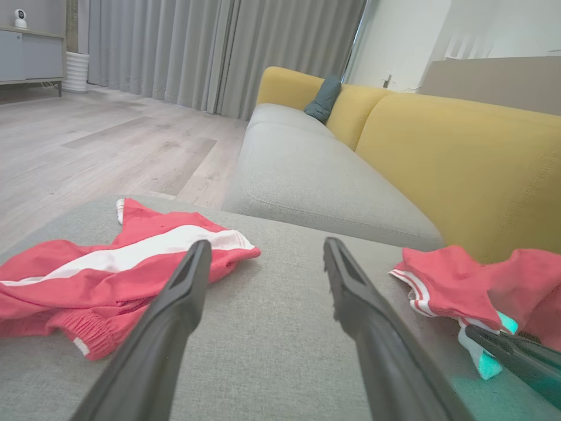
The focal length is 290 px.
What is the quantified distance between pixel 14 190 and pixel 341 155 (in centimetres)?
126.9

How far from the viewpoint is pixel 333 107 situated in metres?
2.341

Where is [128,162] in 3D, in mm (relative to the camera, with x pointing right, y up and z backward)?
(-816, 259, -1493)

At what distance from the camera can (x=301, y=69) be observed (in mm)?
3497

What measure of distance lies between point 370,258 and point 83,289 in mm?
367

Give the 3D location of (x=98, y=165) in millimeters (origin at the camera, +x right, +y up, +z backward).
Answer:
(-904, 227, -1370)

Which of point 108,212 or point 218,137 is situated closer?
point 108,212

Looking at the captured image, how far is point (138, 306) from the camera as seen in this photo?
0.760 ft

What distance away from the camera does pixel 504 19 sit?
5.179 feet

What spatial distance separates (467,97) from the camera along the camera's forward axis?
1349mm

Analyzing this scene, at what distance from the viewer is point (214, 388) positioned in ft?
0.660

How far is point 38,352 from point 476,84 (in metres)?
1.674

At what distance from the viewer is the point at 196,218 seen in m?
0.359

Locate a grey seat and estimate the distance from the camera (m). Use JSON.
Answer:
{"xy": [312, 176], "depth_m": 0.797}

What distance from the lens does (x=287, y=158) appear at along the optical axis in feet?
3.018

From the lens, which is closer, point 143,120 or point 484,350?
point 484,350

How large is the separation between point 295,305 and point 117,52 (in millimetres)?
4073

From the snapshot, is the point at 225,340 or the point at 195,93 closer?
the point at 225,340
